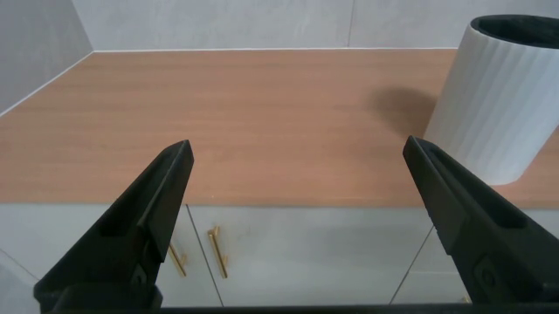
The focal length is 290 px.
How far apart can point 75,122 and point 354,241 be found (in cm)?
58.0

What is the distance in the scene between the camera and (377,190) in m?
0.41

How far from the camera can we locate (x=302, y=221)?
1.476ft

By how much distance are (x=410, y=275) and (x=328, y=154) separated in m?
0.34

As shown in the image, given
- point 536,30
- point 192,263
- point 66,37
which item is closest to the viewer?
point 536,30

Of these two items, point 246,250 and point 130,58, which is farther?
point 130,58

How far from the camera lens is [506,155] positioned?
1.260 ft

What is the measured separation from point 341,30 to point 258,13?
0.24 metres

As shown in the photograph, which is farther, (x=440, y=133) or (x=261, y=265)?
(x=261, y=265)

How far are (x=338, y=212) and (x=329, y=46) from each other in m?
0.60

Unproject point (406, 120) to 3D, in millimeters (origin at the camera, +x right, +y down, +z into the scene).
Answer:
(248, -78, 548)

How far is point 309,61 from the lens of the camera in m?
0.78

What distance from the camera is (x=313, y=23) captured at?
0.80 meters

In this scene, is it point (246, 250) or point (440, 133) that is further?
point (246, 250)

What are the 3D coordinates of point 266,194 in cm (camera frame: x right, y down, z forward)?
(-1.7, 4.7, 40.5)

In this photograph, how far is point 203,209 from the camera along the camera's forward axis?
42.5 centimetres

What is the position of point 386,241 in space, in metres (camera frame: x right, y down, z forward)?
(0.189, 0.141, 0.495)

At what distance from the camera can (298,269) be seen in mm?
574

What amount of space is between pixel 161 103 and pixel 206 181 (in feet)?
0.92

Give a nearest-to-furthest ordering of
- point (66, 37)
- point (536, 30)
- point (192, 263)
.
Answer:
1. point (536, 30)
2. point (192, 263)
3. point (66, 37)

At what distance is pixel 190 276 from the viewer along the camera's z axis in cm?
60.6

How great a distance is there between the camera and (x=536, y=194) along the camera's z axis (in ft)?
1.32

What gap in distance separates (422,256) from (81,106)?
762 millimetres
